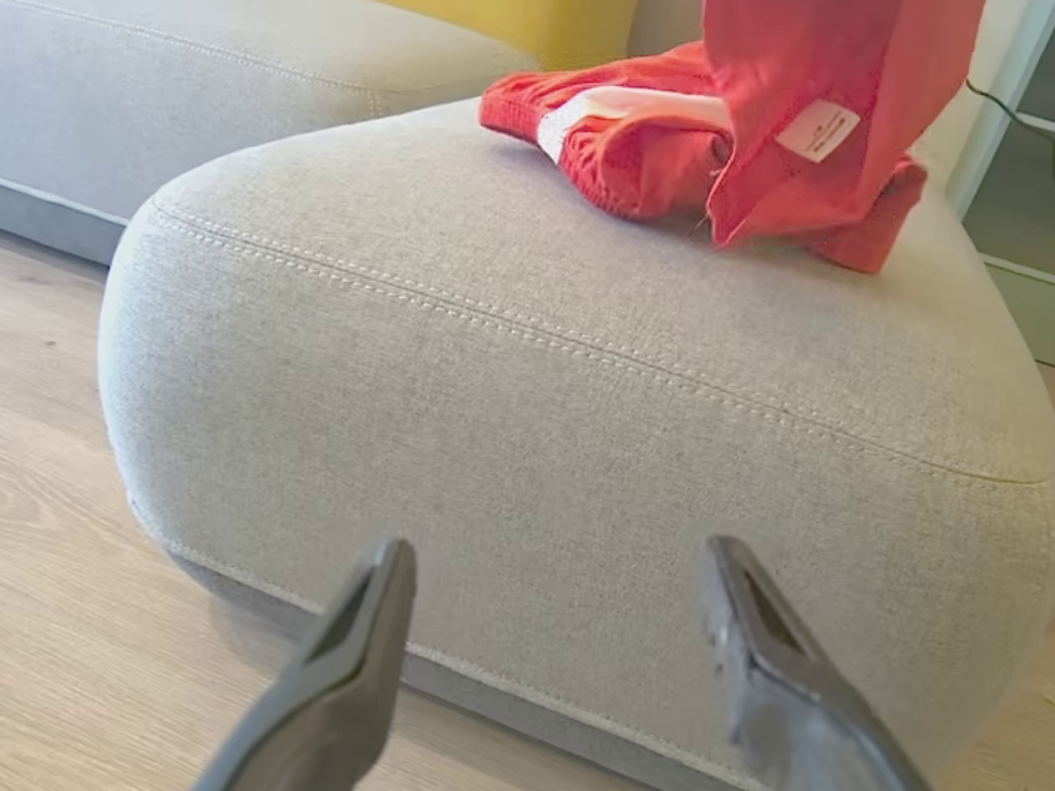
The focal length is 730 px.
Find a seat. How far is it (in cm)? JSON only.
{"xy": [558, 356], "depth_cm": 35.4}
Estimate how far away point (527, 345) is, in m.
0.357
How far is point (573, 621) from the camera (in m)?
0.399
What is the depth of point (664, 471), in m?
0.351
